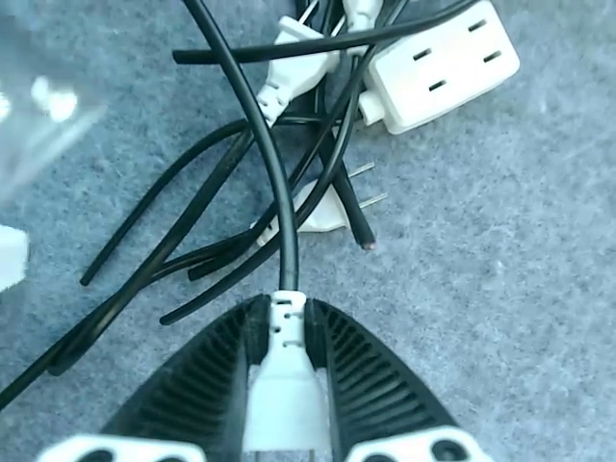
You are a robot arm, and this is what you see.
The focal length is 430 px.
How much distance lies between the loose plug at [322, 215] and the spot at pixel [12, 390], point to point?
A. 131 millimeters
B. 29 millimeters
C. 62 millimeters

A

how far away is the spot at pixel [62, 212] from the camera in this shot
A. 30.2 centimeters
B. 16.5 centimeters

B

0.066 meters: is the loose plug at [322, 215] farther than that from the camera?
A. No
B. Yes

B

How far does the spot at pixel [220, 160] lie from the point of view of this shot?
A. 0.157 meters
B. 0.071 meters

A

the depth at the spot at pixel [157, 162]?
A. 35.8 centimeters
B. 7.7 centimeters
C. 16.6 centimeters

C

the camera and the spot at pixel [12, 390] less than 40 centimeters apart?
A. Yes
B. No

A

